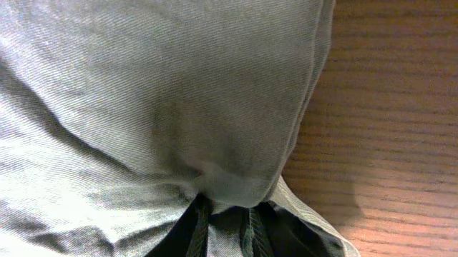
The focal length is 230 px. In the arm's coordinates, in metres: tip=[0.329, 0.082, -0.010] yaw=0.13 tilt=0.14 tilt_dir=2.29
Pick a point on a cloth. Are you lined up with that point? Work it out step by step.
Cloth: at (179, 85)
Spot straight below the gripper: (226, 209)
Gap right in the image ≈ -0.016 m
Gap up in the image ≈ 0.052 m
Image right, in the arm's axes = (cos(yaw), sin(yaw)) = (cos(0.13), sin(0.13)) = (0.992, 0.130)
Image up, in the arm's axes = (-sin(yaw), cos(yaw)) = (-0.130, 0.992)
Move = gap right * image right + gap up * image up = -0.016 * (0.992, 0.130) + 0.052 * (-0.130, 0.992) = (-0.023, 0.050) m
Target = tip + move = (0.329, 0.082) + (-0.023, 0.050) = (0.306, 0.132) m
Distance to move = sqrt((-0.023)^2 + 0.050^2) = 0.055 m
Lined up (within 0.02 m)? 0.055 >= 0.02, so no
